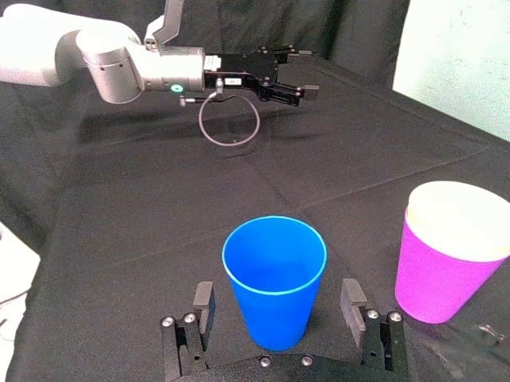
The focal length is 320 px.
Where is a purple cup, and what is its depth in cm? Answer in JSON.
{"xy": [442, 270], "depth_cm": 19.0}
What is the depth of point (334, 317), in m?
0.24
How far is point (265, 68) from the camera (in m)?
0.40
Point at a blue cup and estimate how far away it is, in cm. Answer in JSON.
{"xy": [275, 279], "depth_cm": 24.6}
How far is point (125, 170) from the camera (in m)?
0.43
